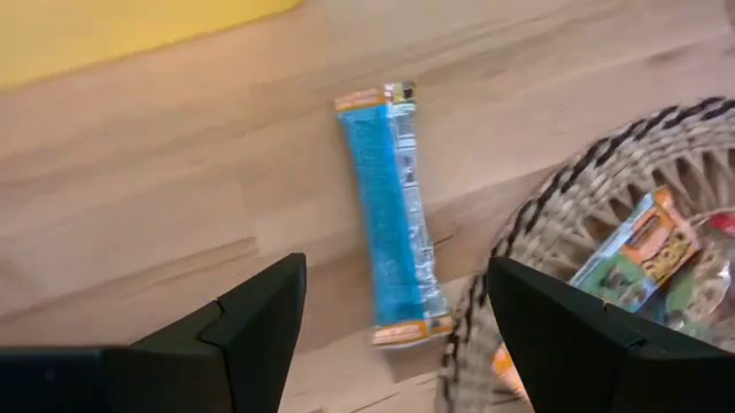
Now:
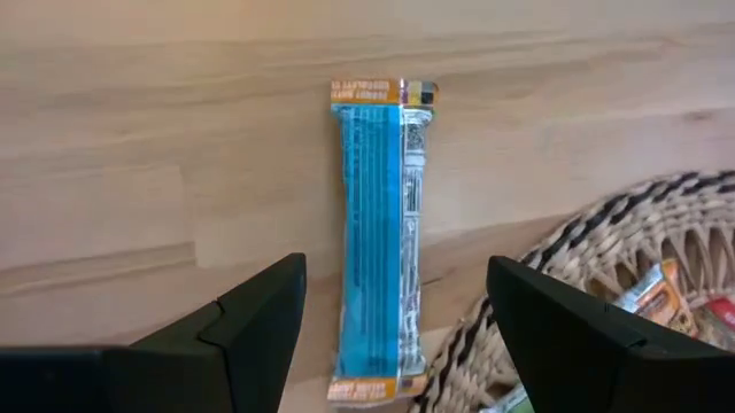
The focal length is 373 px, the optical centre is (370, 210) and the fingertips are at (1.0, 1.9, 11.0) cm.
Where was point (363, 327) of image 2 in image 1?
[390, 280]
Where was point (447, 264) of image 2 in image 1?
[455, 224]
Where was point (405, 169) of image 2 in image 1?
[399, 151]
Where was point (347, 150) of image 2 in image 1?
[353, 146]
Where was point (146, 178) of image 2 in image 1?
[216, 193]
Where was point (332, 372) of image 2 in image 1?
[374, 321]
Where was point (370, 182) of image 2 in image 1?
[375, 166]
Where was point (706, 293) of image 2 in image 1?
[711, 213]
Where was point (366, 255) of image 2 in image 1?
[382, 222]
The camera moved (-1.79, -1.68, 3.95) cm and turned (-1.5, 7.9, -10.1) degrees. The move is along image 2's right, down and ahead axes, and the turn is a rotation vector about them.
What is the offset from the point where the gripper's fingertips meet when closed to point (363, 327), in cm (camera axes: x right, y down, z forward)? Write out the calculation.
Same point in image 1: (390, 280)
Lens distortion: small
With the camera's turn undone = (390, 280) rotated by (1.5, -7.9, 10.1) degrees = (327, 268)
Disparity in y = 268 − 327 = -59 px
Pixels from centre = 268 − 210 = 58 px
Depth = (focal length × move down − pixels from centre × move ahead) ÷ disparity = (373 × (-1.68) − 58 × 3.95) ÷ (-59) = (-626.64 − 229.1) ÷ (-59) = -855.74 ÷ (-59) = 14.5 cm
Right of the camera = (x − centre x) × depth ÷ focal length = (363 − 370) × 14.5 ÷ 373 = -0.3 cm
Down from the camera = (y − centre y) × depth ÷ focal length = (327 − 210) × 14.5 ÷ 373 = 4.5 cm
Offset = (right, down, depth) − fingertips = (-0.3, 4.5, 14.5) − (1.0, 1.9, 11.0) = (-1.3, 2.6, 3.5) cm
If I closed now, would that point be between the fingertips? no
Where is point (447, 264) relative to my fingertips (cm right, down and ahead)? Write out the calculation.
Same point in image 1: (455, 224)
Lens distortion: small
With the camera's turn undone = (455, 224) rotated by (1.5, -7.9, 10.1) degrees = (400, 224)
Disparity in x = 400 − 447 = -47 px
Pixels from centre = 400 − 370 = 30 px
Depth = (focal length × move right − pixels from centre × move ahead) ÷ disparity = (373 × (-1.79) − 30 × 3.95) ÷ (-47) = (-667.67 − 118.5) ÷ (-47) = -786.17 ÷ (-47) = 16.7 cm
Right of the camera = (x − centre x) × depth ÷ focal length = (447 − 370) × 16.7 ÷ 373 = 3.4 cm
Down from the camera = (y − centre y) × depth ÷ focal length = (264 − 210) × 16.7 ÷ 373 = 2.4 cm
Offset = (right, down, depth) − fingertips = (3.4, 2.4, 16.7) − (1.0, 1.9, 11.0) = (2.4, 0.5, 5.7) cm
If I closed now, would that point be between the fingertips? no
